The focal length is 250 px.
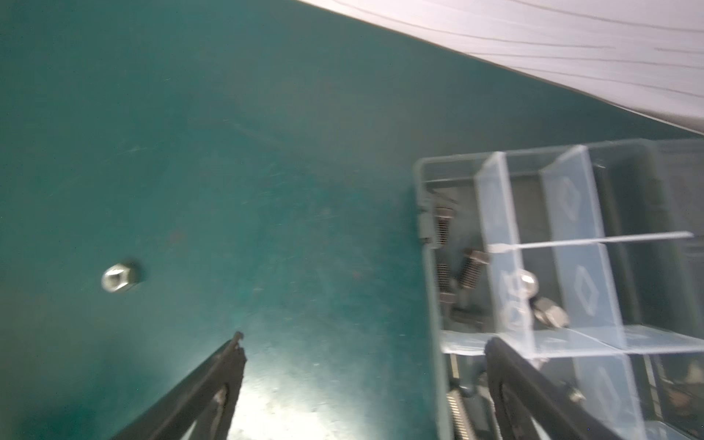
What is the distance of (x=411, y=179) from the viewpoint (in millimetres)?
264

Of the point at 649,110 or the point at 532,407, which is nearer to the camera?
the point at 532,407

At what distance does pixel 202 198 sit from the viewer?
0.277m

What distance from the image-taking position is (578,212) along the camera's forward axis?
20.8 centimetres

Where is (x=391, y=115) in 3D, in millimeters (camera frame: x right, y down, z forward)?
(35, -102, 279)

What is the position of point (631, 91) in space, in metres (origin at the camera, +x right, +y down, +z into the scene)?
(0.288, -0.120, 0.261)

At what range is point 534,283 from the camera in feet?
0.755

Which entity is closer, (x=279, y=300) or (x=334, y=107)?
(x=279, y=300)

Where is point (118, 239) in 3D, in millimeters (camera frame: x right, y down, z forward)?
(-270, 28, 275)

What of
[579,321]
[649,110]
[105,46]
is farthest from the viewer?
[105,46]

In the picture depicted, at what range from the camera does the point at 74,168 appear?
29.3cm

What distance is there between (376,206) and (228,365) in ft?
0.643

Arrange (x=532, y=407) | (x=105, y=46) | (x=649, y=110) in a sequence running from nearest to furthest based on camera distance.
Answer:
(x=532, y=407)
(x=649, y=110)
(x=105, y=46)

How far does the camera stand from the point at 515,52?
0.912 ft

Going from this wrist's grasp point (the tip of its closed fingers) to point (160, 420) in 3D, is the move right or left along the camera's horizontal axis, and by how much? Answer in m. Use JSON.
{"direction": "left", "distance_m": 0.046}

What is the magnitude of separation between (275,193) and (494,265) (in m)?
0.232

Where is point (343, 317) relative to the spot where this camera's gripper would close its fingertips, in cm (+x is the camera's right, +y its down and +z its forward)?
(-1.6, 4.7, 15.1)

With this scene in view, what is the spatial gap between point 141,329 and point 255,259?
0.135 metres

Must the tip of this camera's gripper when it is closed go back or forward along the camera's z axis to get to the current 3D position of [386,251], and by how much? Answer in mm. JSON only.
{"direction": "forward", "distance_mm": 159}

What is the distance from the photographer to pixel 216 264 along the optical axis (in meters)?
0.263

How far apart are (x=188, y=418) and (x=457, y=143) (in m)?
0.280

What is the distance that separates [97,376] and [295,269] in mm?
226

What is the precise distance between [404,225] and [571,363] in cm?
18.8

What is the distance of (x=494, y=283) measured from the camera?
0.763ft

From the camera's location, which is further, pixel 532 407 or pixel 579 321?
pixel 579 321

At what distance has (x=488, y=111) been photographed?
273 mm

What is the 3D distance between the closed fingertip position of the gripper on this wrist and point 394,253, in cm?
16.2
